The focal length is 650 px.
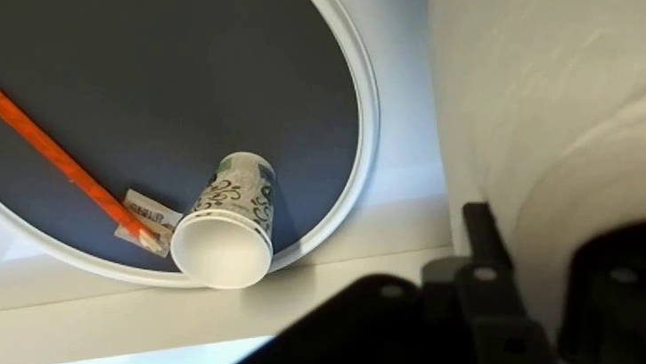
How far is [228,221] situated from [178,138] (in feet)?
0.444

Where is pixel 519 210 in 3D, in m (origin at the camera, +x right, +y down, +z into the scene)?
(0.043, 0.006, 0.140)

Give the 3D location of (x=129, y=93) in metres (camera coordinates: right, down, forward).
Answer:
(-0.183, -0.085, 0.649)

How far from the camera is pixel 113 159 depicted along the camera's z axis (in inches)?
27.50

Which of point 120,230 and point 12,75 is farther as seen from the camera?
point 120,230

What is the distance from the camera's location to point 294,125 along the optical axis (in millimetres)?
652

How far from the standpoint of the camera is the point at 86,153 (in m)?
0.696

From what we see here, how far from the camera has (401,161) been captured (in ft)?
2.242

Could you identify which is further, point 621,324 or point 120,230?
point 120,230

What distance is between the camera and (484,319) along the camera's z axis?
104 mm

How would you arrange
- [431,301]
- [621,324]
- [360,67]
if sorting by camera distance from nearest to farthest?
[621,324] < [431,301] < [360,67]

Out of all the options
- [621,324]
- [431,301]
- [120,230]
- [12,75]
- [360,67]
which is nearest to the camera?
[621,324]

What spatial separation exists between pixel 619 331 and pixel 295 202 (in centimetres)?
61.1

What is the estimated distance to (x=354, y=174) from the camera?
2.221 ft

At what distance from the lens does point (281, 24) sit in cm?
59.2

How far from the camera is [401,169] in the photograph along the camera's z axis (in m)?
0.690

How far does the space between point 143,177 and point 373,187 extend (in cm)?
24.1

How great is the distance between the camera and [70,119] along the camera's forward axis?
0.674 metres

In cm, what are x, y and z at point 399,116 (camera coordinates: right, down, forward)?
(7.7, -6.6, 65.3)

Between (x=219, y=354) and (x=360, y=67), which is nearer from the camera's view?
(x=360, y=67)

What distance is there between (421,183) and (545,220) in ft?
1.849

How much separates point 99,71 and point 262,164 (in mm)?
174

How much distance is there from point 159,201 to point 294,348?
64.3 cm
